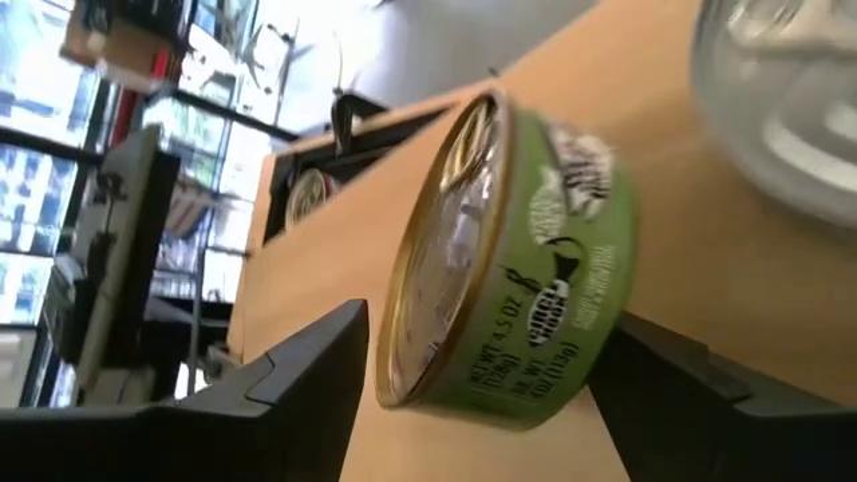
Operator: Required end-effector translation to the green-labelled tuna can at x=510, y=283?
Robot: 0.002m right, 0.023m up and 0.028m back in the gripper frame.
